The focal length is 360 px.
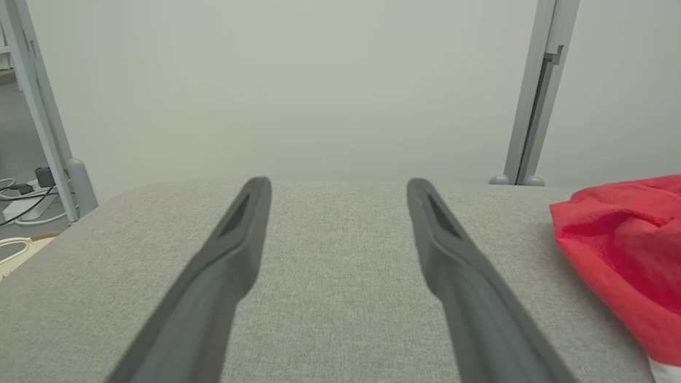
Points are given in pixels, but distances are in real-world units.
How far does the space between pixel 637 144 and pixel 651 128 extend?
0.125 feet

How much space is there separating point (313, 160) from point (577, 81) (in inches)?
21.16

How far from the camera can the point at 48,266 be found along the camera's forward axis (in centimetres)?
34.3

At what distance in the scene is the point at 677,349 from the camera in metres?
0.20

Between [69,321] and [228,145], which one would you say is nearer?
[69,321]

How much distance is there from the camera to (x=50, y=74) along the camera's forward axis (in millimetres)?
749

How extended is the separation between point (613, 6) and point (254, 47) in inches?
25.30

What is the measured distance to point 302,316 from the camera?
0.876 ft

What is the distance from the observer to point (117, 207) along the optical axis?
1.470 feet

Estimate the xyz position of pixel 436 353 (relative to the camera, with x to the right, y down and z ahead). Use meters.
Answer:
(0.063, 0.105, 0.237)

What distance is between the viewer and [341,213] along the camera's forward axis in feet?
1.29

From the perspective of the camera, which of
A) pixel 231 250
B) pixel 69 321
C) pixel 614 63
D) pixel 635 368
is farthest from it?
pixel 614 63

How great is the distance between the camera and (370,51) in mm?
648

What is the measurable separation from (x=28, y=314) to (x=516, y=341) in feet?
1.19

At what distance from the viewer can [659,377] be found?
0.21 meters

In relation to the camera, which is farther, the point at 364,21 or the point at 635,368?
the point at 364,21

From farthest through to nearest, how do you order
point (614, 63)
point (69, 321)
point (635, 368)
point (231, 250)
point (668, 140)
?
point (668, 140) → point (614, 63) → point (69, 321) → point (635, 368) → point (231, 250)

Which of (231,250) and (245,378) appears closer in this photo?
(231,250)

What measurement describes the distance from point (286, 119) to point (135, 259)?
18.05 inches

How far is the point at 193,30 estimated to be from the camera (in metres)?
0.67

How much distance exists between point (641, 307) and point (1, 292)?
19.72 inches

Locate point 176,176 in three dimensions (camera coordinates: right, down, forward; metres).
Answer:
(-0.377, -0.035, 0.835)

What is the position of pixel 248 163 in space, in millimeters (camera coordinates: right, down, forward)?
(-203, -63, 798)
